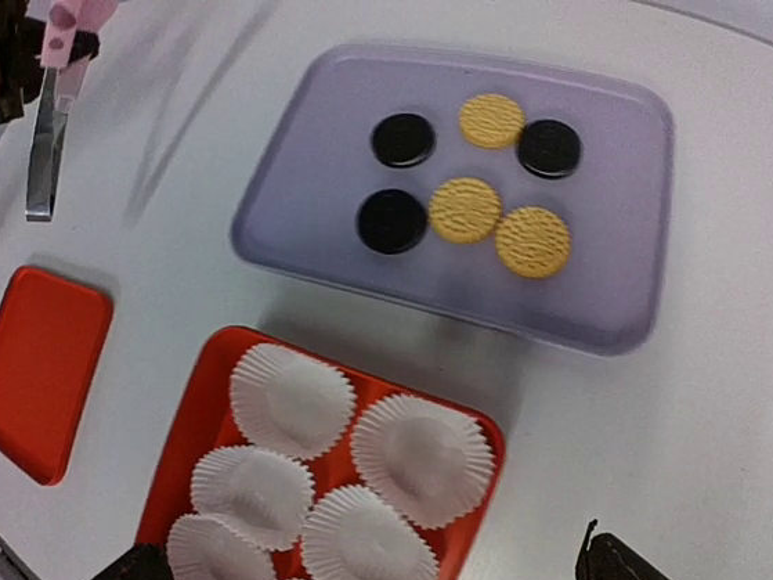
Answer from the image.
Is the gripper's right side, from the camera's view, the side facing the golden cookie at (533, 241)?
yes
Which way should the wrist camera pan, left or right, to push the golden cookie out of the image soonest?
left
